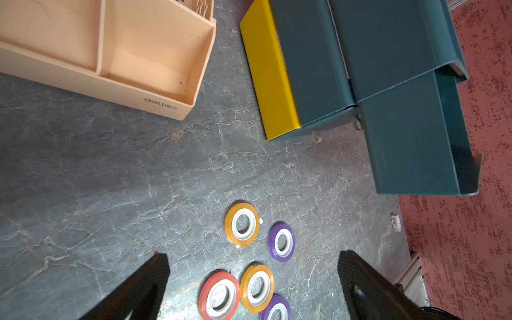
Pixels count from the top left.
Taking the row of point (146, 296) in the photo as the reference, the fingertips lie above it.
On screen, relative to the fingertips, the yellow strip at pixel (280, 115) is higher.
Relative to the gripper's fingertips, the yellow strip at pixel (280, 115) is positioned 0.040 m right, 0.020 m up and 0.208 m forward.
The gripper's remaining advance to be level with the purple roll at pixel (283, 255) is 0.129 m.
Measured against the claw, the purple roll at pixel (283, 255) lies right.
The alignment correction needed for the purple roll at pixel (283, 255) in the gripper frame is 0.048 m right and 0.171 m down.
